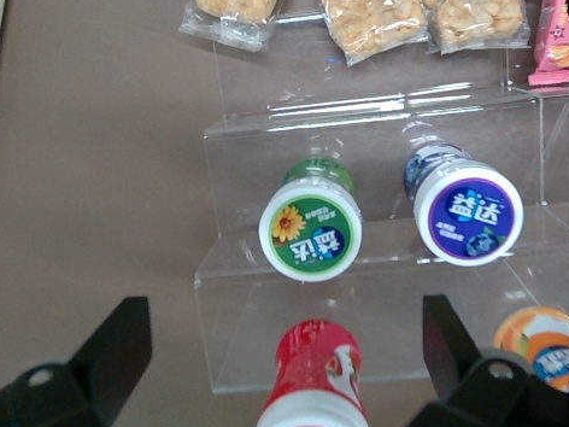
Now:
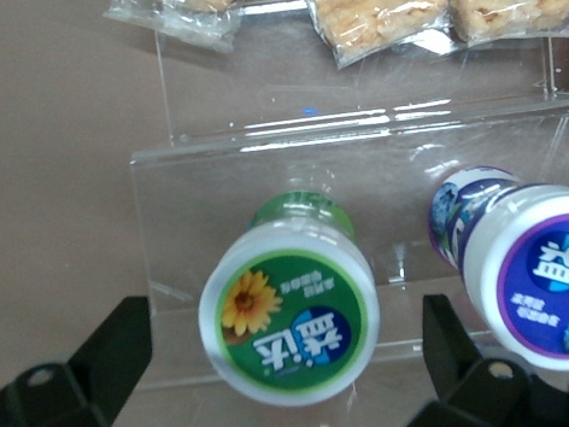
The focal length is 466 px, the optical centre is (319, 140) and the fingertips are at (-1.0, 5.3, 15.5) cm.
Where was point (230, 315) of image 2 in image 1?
[277, 230]
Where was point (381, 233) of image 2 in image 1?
[372, 186]
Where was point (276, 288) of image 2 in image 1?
[302, 216]
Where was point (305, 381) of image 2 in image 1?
[318, 268]
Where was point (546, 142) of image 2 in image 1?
[491, 125]
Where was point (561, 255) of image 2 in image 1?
[465, 201]
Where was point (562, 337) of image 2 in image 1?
[465, 247]
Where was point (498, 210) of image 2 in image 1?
[433, 175]
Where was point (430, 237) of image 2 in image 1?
[404, 189]
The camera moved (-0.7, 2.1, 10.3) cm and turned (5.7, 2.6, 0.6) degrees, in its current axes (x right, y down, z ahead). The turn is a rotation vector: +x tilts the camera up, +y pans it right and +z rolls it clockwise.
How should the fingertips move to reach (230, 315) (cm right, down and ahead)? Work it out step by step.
In image 1: (277, 230)
Lens distortion: small
Corrected for the turn = (277, 230) rotated by (-5.7, -2.6, -0.6) degrees = (255, 280)
Parallax in y = 280 − 315 = -35 px
Pixels from centre = 280 − 140 = 140 px
Depth = (focal length × move down − pixels from centre × move ahead) / parallax = (466 × 2.1 − 140 × 10.3) / (-35) = (978.6 − 1442) / (-35) = -463.4 / (-35) = 13.2 cm
Right of the camera = (x − centre x) × depth / focal length = (230 − 319) × 13.2 / 466 = -2.5 cm
Down from the camera = (y − centre y) × depth / focal length = (315 − 140) × 13.2 / 466 = 5.0 cm
From the fingertips = (right, down, depth) − fingertips = (-2.5, 5.0, 13.2) − (-1.0, 5.3, 15.5) = (-1.5, -0.3, -2.3) cm
Would closing now pinch that exact spot? yes
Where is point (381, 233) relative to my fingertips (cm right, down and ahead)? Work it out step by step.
In image 1: (372, 186)
Lens distortion: small
Corrected for the turn = (372, 186) rotated by (-5.7, -2.6, -0.6) degrees = (352, 233)
Parallax in x = 352 − 381 = -29 px
Pixels from centre = 352 − 319 = 33 px
Depth = (focal length × move right − pixels from centre × move ahead) / parallax = (466 × (-0.7) − 33 × 10.3) / (-29) = (-326.2 − 339.9) / (-29) = -666.1 / (-29) = 23.0 cm
Right of the camera = (x − centre x) × depth / focal length = (381 − 319) × 23.0 / 466 = 3.1 cm
Down from the camera = (y − centre y) × depth / focal length = (233 − 140) × 23.0 / 466 = 4.6 cm
From the fingertips = (right, down, depth) − fingertips = (3.1, 4.6, 23.0) − (-1.0, 5.3, 15.5) = (4.1, -0.7, 7.5) cm
Would closing now pinch that exact spot? no
